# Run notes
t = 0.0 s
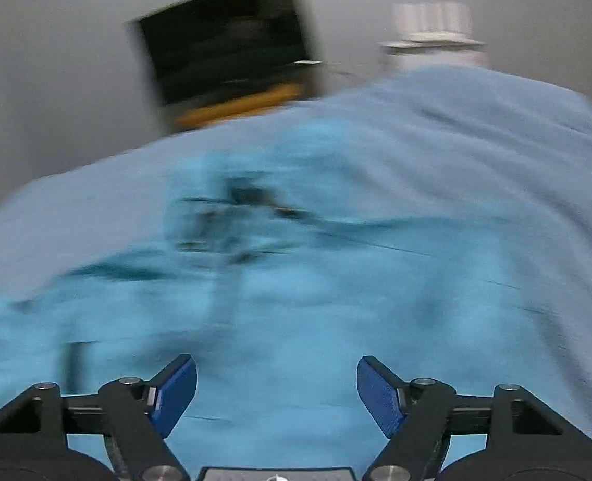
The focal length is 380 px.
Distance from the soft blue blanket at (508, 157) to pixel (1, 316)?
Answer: 79.0 cm
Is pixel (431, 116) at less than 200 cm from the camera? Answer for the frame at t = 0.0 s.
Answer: yes
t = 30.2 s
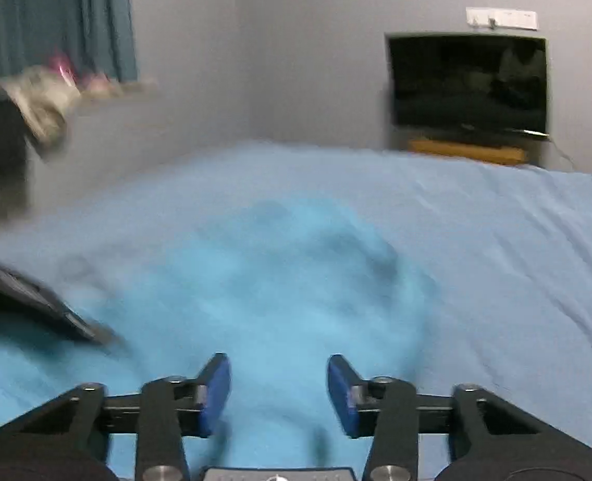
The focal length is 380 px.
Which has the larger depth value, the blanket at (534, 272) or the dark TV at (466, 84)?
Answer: the dark TV
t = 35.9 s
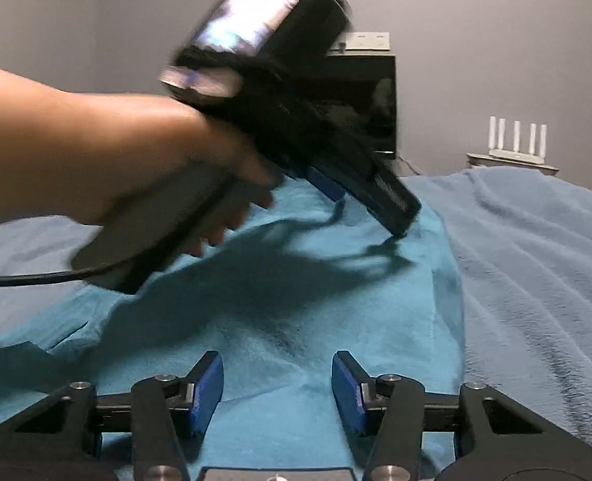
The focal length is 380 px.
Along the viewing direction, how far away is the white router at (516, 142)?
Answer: 156.2 cm
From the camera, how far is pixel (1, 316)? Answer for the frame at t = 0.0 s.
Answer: 45.7 cm
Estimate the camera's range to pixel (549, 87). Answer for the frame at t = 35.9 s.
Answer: 143.2 cm
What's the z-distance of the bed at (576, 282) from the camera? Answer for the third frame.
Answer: 37.1 cm
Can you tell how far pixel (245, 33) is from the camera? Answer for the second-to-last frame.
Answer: 241.1 cm
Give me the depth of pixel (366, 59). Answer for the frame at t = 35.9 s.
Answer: 156.1 cm
